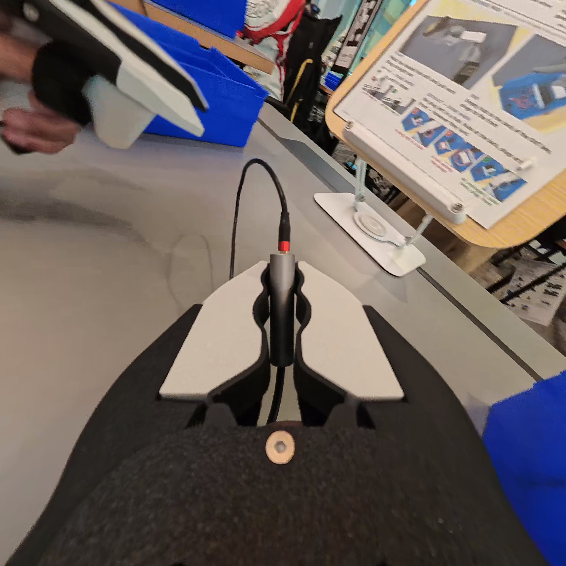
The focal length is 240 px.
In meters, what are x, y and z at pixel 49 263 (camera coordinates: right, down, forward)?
(-0.180, -0.015, 0.184)

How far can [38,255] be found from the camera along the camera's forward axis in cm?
18.4

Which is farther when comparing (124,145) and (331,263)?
(331,263)

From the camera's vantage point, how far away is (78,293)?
0.585 ft

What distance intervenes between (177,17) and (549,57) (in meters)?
0.733

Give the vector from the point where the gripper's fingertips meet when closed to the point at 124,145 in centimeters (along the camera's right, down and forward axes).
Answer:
(-11.7, -9.2, 3.2)

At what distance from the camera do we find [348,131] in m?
0.342

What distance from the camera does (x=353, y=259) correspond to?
37.3 centimetres

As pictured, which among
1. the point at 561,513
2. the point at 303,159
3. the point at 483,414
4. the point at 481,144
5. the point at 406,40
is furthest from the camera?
the point at 303,159

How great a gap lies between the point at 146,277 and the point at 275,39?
133.8 cm

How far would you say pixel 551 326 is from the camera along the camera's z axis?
2.606 metres

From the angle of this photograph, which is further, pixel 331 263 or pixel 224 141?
pixel 224 141

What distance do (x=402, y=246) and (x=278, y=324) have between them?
0.437 meters

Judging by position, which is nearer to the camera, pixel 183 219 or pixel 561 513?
pixel 561 513

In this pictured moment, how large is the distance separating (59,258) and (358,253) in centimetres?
36.7

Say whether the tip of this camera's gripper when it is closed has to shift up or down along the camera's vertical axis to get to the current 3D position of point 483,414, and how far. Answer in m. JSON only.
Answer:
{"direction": "down", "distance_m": 0.158}

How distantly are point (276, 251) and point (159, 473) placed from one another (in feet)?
0.903

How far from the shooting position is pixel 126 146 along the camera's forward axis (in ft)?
0.581

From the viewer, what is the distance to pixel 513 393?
316mm

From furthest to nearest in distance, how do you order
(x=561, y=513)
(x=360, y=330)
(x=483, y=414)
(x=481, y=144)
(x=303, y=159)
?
(x=303, y=159) → (x=481, y=144) → (x=483, y=414) → (x=561, y=513) → (x=360, y=330)

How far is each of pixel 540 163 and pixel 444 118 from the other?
0.121 meters

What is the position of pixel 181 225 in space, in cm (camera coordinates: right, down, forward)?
(-11.5, -6.4, 26.8)

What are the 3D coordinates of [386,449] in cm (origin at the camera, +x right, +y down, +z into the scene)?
(2.1, 3.4, 4.9)

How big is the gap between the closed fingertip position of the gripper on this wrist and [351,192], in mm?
505

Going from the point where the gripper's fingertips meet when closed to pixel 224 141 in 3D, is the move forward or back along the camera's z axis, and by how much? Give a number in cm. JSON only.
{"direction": "forward", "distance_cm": 30.3}

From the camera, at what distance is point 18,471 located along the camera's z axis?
0.115 m

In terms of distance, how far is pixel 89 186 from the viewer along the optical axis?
0.250 m
